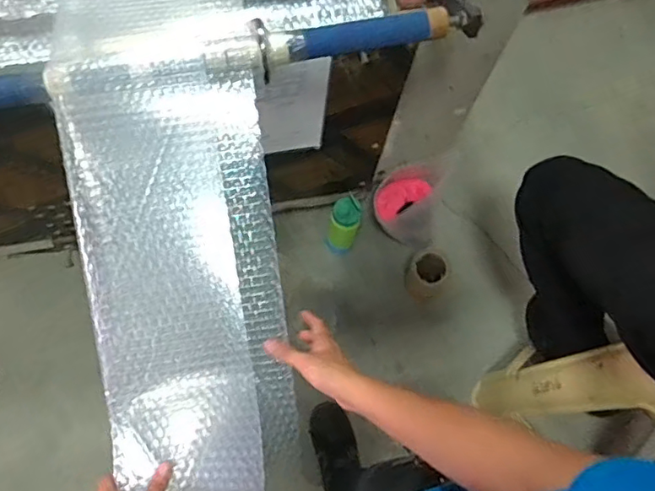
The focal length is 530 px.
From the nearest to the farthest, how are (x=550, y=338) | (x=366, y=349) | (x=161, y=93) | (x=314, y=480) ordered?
(x=161, y=93), (x=550, y=338), (x=314, y=480), (x=366, y=349)

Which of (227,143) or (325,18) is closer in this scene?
(227,143)

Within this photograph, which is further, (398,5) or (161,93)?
(398,5)

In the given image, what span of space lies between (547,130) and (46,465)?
61.35 inches

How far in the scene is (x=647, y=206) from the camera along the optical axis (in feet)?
2.772

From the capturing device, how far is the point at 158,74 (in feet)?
1.973

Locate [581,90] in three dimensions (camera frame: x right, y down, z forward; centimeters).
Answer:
(85.0, -52.3, 179.5)

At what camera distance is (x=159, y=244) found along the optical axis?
1.992 feet

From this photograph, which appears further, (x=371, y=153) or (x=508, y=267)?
(x=508, y=267)

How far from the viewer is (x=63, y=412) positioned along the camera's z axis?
1260 millimetres

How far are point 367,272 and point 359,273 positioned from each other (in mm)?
21

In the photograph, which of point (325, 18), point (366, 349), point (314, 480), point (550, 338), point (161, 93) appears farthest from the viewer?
point (366, 349)

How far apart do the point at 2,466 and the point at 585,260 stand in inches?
50.97

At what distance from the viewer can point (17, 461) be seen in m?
1.226

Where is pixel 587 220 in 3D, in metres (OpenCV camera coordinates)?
(0.409, -0.041, 0.855)

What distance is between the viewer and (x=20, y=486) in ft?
3.991

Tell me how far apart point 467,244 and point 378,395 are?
3.006 feet

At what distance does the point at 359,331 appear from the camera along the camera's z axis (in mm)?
1371

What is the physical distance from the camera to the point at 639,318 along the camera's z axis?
784 mm

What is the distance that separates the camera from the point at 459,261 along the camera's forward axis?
4.610ft

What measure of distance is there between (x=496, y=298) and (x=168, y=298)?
0.993 metres

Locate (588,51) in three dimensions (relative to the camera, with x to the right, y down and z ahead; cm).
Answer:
(85.1, -63.7, 173.8)

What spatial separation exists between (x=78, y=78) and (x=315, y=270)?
2.914 ft
